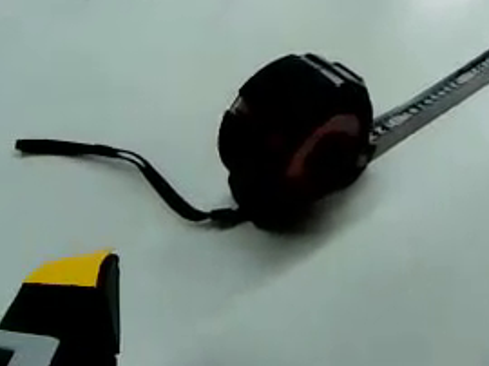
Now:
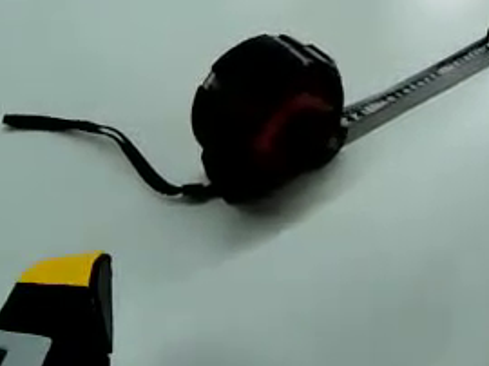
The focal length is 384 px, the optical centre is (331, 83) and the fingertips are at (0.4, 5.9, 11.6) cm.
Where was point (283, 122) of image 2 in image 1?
[314, 145]
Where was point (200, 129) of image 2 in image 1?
[227, 154]
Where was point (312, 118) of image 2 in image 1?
[342, 140]
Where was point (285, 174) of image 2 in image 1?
[313, 196]
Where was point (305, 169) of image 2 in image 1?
[333, 189]
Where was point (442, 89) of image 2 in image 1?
[463, 98]
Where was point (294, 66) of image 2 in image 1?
[326, 87]
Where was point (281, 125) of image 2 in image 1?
[312, 149]
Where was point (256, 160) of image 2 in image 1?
[287, 185]
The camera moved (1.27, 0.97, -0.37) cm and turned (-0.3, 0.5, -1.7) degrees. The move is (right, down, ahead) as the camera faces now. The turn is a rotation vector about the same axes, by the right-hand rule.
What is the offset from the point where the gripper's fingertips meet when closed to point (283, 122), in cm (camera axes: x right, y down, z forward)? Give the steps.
Match in image 1: (314, 145)
Lens distortion: small
Corrected for the turn = (314, 145) rotated by (0.3, -0.5, 1.7) degrees = (309, 142)
Parallax in x = 309 - 283 = 26 px
Pixels from centre = 309 - 331 = -22 px
Depth = (focal length · move right - pixels from centre · move ahead) / parallax = (384 · 1.27 - (-22) · (-0.37)) / 26 = (487.68 - 8.14) / 26 = 479.54 / 26 = 18.4 cm
Right of the camera = (x - centre x) · depth / focal length = (283 - 331) · 18.4 / 384 = -2.3 cm
Down from the camera = (y - centre y) · depth / focal length = (122 - 83) · 18.4 / 384 = 1.9 cm
From the fingertips = (right, down, depth) - fingertips = (-2.3, 1.9, 18.4) - (0.4, 5.9, 11.6) = (-2.7, -4.0, 6.8) cm
Would closing now pinch that exact spot? no
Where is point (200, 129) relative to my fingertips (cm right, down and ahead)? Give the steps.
Match in image 1: (227, 154)
Lens distortion: too large to triangulate
Depth by eye ≈ 19.1 cm
Right of the camera ≈ -6.9 cm
Down from the camera ≈ 2.4 cm
From the fingertips = (right, down, depth) - fingertips = (-6.9, 2.4, 19.1) - (0.4, 5.9, 11.6) = (-7.3, -3.5, 7.5) cm
Would closing now pinch that exact spot? no
